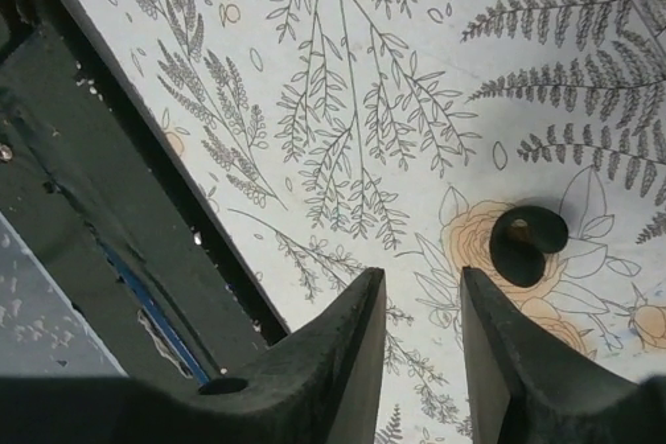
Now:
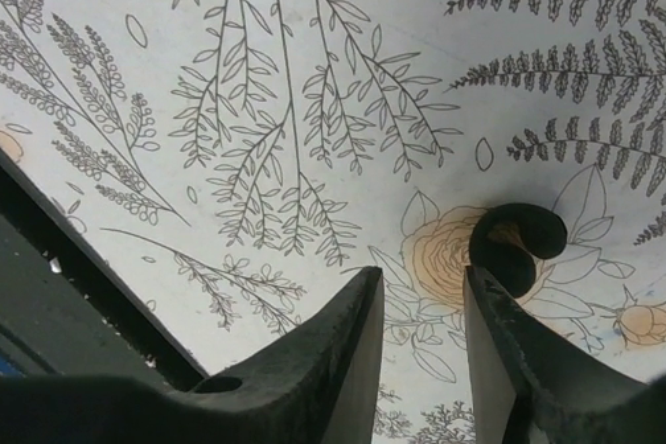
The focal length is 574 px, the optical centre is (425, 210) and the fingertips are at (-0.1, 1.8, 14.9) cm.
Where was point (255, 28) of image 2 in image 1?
[331, 55]
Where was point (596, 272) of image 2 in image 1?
[605, 269]
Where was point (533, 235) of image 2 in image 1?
[538, 232]
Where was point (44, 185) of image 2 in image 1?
[195, 174]
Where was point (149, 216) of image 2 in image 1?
[260, 200]
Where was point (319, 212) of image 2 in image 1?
[377, 201]
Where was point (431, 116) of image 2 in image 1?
[456, 123]
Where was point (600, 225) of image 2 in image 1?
[603, 222]
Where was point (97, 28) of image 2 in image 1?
[232, 58]
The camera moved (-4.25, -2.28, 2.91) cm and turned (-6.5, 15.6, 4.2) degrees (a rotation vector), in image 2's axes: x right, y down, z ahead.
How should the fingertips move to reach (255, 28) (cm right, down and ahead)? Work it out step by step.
Match in image 1: (331, 55)
Lens distortion: small
With the camera's turn undone = (331, 55) rotated by (6.5, -15.6, -4.2) degrees = (135, -21)
Shift in x = 135 - 255 = -120 px
Pixels from centre = 135 - 425 = -290 px
Depth = (focal length · move right - pixels from centre · move ahead) / shift = (574 · (-4.25) - (-290) · 2.91) / (-120) = (-2439.5 - (-843.9)) / (-120) = -1595.6 / (-120) = 13.3 cm
Right of the camera = (x - centre x) · depth / focal length = (255 - 425) · 13.3 / 574 = -3.9 cm
Down from the camera = (y - centre y) · depth / focal length = (28 - 210) · 13.3 / 574 = -4.2 cm
Offset = (right, down, depth) - fingertips = (-3.9, -4.2, 13.3) - (-0.1, 1.8, 14.9) = (-3.8, -6.0, -1.6) cm
If I closed now, would that point be between the fingertips? no
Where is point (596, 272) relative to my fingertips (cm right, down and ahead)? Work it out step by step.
Match in image 1: (605, 269)
Lens distortion: small
With the camera's turn undone = (605, 269) rotated by (6.5, -15.6, -4.2) degrees = (444, 195)
Shift in x = 444 - 596 = -152 px
Pixels from centre = 444 - 425 = 19 px
Depth = (focal length · move right - pixels from centre · move ahead) / shift = (574 · (-4.25) - 19 · 2.91) / (-152) = (-2439.5 - 55.29) / (-152) = -2494.79 / (-152) = 16.4 cm
Right of the camera = (x - centre x) · depth / focal length = (596 - 425) · 16.4 / 574 = 4.9 cm
Down from the camera = (y - centre y) · depth / focal length = (272 - 210) · 16.4 / 574 = 1.8 cm
Offset = (right, down, depth) - fingertips = (4.9, 1.8, 16.4) - (-0.1, 1.8, 14.9) = (5.0, 0.0, 1.5) cm
If I closed now, would that point be between the fingertips? maybe
